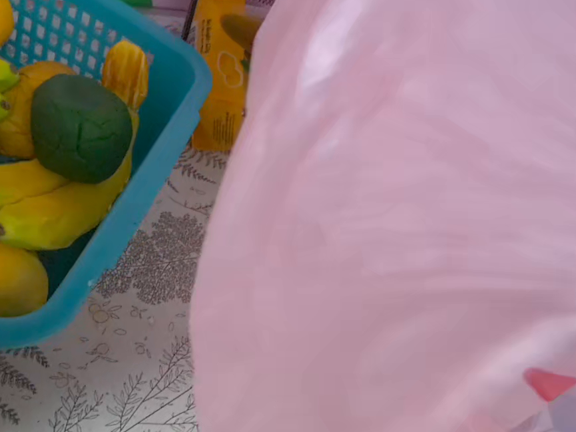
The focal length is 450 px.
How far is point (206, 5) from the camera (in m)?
0.43
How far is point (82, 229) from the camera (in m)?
0.32
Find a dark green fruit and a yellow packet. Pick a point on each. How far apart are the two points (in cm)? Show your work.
Dark green fruit: at (82, 124), depth: about 29.4 cm
Yellow packet: at (224, 26), depth: about 42.4 cm
Gap across the image: about 15.0 cm
Depth gap = 42.4 - 29.4 = 13.0 cm
Distance = sqrt(gap across the image^2 + depth gap^2) = sqrt(15.0^2 + 13.0^2) = 19.8 cm
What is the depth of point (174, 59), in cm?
35.4
